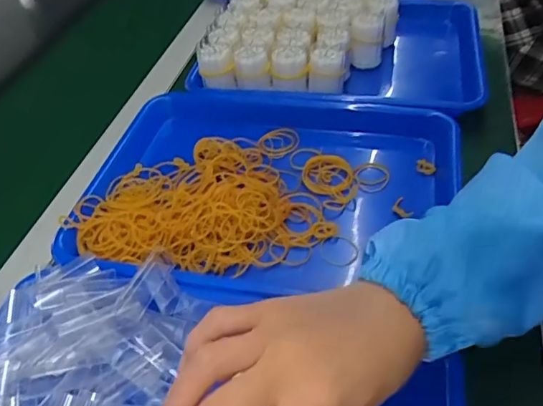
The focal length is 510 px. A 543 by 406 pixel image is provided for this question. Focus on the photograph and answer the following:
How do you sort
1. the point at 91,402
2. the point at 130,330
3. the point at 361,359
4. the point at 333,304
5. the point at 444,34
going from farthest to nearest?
the point at 444,34
the point at 130,330
the point at 91,402
the point at 333,304
the point at 361,359

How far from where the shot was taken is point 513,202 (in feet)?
1.02

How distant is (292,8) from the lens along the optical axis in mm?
606

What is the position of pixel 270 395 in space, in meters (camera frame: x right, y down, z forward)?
(0.000, 0.093, 0.245)

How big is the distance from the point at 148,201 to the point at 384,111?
0.25 m

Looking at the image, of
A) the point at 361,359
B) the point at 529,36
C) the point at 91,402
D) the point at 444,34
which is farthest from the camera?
the point at 529,36

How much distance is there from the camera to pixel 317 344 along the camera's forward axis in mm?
263

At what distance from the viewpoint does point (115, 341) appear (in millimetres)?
344

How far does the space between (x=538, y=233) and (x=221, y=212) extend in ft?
0.78

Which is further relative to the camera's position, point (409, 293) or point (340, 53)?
point (340, 53)

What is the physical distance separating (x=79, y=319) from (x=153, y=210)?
0.12 meters

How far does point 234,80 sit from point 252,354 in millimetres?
382

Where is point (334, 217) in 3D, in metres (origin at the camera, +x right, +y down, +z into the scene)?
(0.056, 0.013, 0.452)

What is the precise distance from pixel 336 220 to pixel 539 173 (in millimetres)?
172

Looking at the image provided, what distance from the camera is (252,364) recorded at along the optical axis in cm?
25.4

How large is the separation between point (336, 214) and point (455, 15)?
39.0cm

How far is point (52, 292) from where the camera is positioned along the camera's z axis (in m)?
0.38

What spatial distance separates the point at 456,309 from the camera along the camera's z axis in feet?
0.89

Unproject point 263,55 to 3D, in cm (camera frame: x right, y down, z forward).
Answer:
(-0.9, -16.0, 55.2)

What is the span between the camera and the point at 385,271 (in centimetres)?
29.7

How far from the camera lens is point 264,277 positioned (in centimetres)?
40.9

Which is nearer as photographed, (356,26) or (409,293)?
(409,293)

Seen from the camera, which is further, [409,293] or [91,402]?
[91,402]
